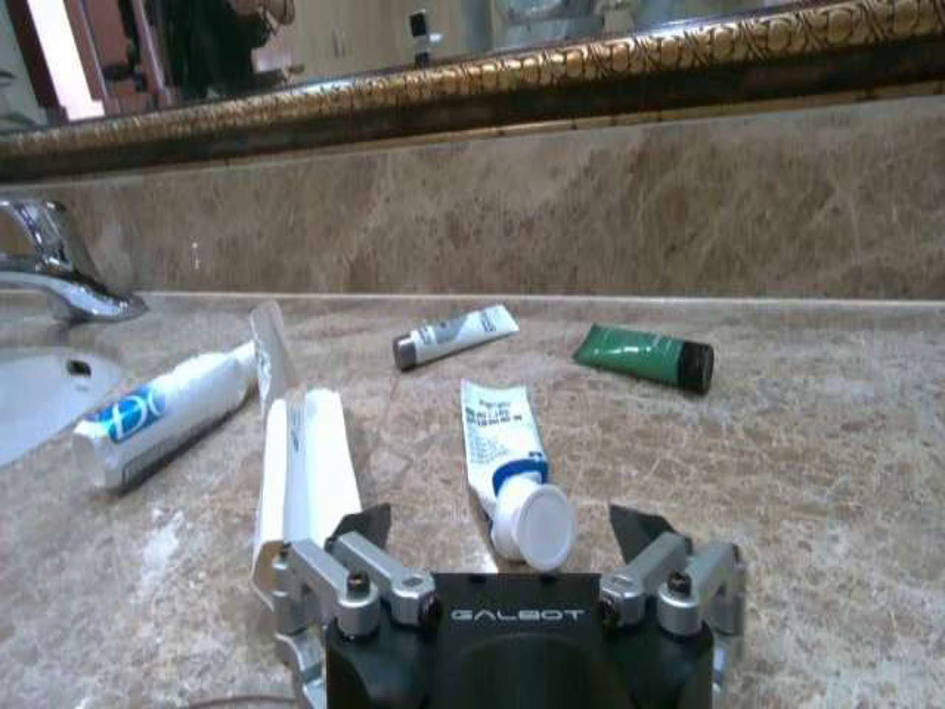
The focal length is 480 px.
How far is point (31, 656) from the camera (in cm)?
23.0
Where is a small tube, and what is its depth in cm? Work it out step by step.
Pixel: (428, 343)
Edge pixels: (394, 355), (510, 315)
Size in the image = √((510 - 394)² + (355 - 315)²) = 123 px
True size ≈ 11.5 cm
Depth = focal length × true size / size in the image = 480 × 11.5 / 123 = 44.9 cm
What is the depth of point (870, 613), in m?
0.20
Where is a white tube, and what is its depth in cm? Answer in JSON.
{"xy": [529, 510], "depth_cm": 21.8}
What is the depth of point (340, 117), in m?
0.51
